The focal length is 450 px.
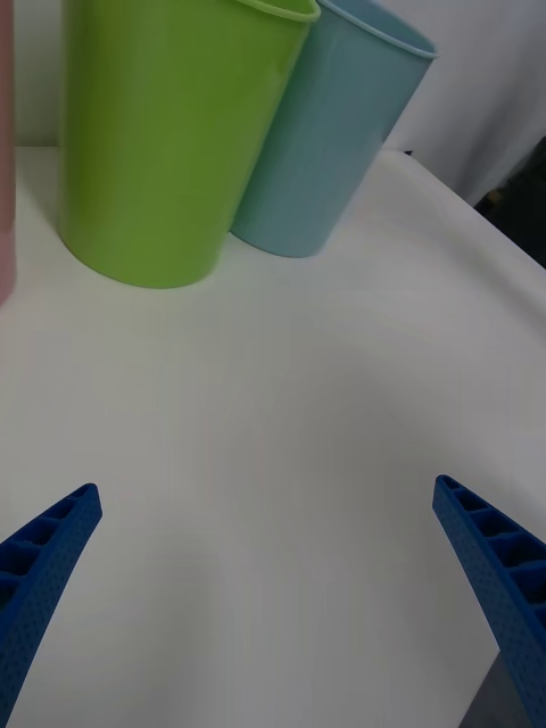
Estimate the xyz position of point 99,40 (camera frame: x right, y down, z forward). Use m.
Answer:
(-0.095, -0.180, 0.245)

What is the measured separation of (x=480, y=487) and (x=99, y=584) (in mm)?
327

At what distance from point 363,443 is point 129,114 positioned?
28.6 centimetres

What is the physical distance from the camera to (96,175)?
299 millimetres

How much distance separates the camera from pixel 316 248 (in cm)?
50.0

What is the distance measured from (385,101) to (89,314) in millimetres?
297

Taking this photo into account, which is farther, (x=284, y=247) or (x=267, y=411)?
(x=284, y=247)

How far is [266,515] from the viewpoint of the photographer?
11.54 inches

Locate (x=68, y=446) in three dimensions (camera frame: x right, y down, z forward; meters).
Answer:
(-0.119, 0.047, 0.261)

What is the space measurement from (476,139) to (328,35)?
93.3 cm

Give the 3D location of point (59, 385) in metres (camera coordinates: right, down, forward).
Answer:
(-0.134, 0.012, 0.281)

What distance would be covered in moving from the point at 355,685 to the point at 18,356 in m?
0.285

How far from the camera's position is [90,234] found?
0.331 meters

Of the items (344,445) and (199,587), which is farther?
(344,445)

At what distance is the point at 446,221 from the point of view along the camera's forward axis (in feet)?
2.442

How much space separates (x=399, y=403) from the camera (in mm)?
416

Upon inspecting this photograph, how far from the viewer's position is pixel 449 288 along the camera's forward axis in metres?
0.594

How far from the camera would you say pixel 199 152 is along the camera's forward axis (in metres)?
0.290

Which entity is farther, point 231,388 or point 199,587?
point 231,388

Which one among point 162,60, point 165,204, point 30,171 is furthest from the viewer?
point 30,171

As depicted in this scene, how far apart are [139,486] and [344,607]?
0.150 metres

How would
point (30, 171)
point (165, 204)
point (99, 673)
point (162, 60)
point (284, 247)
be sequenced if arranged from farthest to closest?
point (284, 247), point (30, 171), point (165, 204), point (162, 60), point (99, 673)

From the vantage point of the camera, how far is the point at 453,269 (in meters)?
0.637
